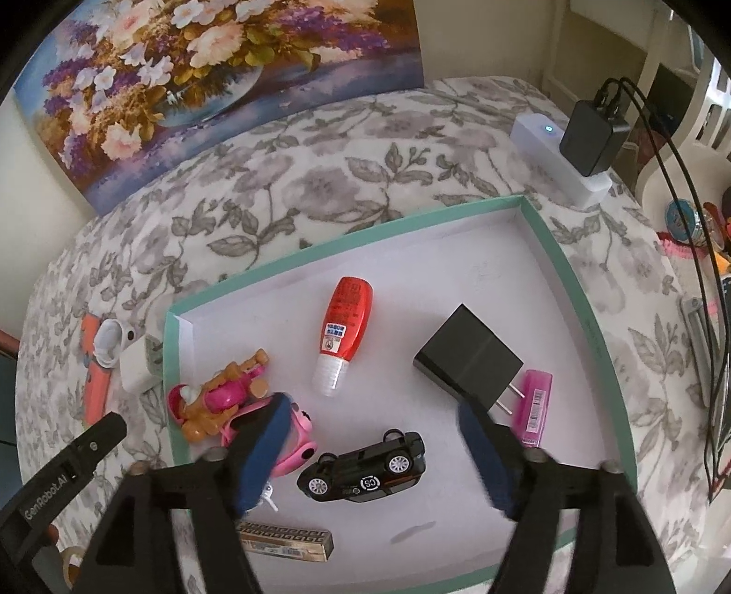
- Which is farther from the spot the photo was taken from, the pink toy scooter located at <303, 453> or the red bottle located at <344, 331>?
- The red bottle
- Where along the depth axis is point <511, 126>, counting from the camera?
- 25.9 centimeters
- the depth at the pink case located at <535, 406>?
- 14.1 centimeters
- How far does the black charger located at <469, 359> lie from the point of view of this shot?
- 14.3 centimeters
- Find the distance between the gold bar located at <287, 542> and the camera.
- 12.0 centimeters
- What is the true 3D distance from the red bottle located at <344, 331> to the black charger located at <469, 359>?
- 7.4 centimeters
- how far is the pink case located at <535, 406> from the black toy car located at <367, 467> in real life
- 10.5 centimeters
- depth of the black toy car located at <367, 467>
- 12.7 centimeters
